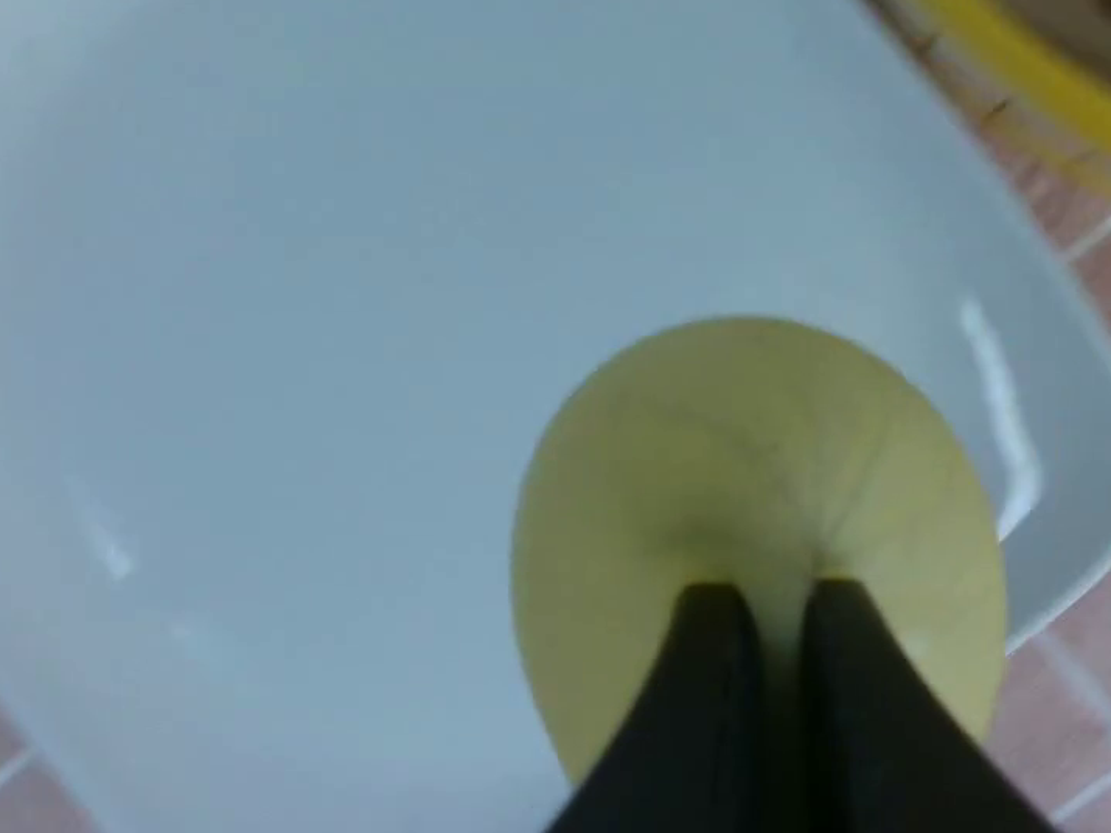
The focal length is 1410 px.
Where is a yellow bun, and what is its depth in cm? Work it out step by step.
Location: (748, 463)
Opposite edges: (513, 565), (991, 513)
Apparent size = sqrt((991 - 513)^2 + (565 - 513)^2) = 481 px
True size: about 4.3 cm
Depth = focal length * true size / apparent size = 1410 * 4.3 / 481 = 12.6 cm
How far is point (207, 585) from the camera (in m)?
0.31
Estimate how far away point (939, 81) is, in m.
0.29
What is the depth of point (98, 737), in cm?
31.2
